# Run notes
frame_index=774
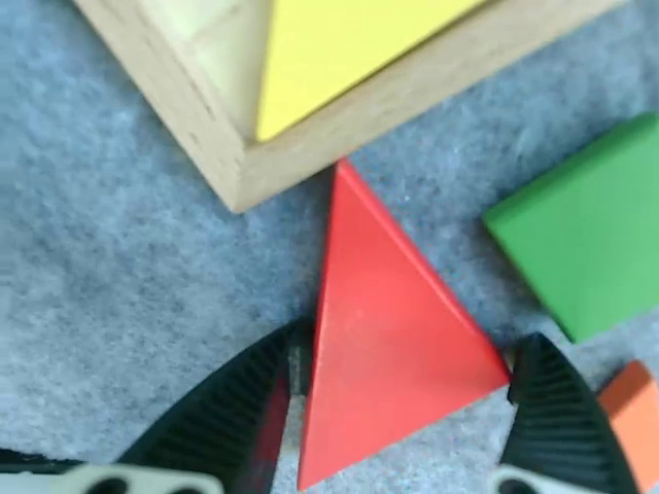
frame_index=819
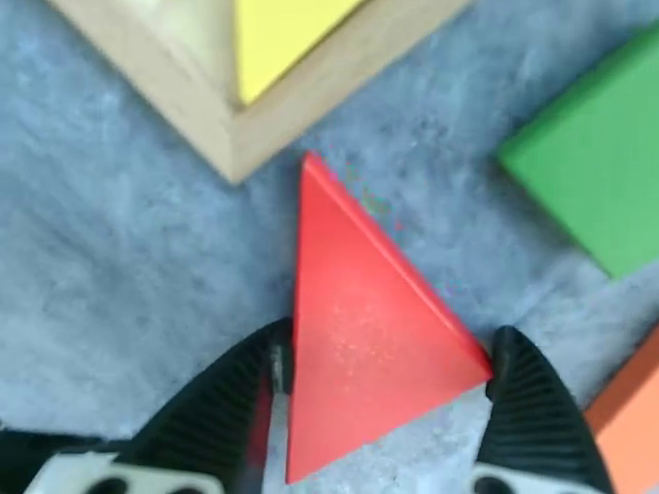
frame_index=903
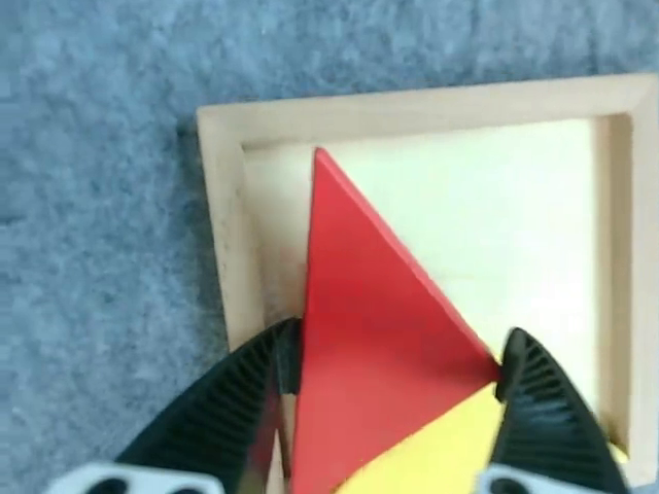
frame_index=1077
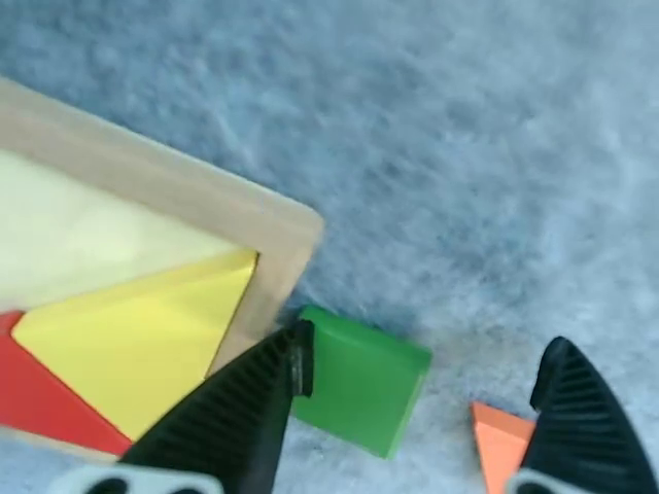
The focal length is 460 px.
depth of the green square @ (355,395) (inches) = 4.9
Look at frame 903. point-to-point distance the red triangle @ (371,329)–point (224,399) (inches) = 1.4
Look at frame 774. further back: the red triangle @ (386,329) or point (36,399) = point (36,399)
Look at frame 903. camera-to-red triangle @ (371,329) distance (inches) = 4.2
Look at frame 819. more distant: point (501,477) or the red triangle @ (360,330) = red triangle @ (360,330)
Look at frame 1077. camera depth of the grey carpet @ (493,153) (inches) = 3.7
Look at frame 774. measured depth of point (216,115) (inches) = 3.3
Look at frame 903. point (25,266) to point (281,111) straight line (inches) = 2.9
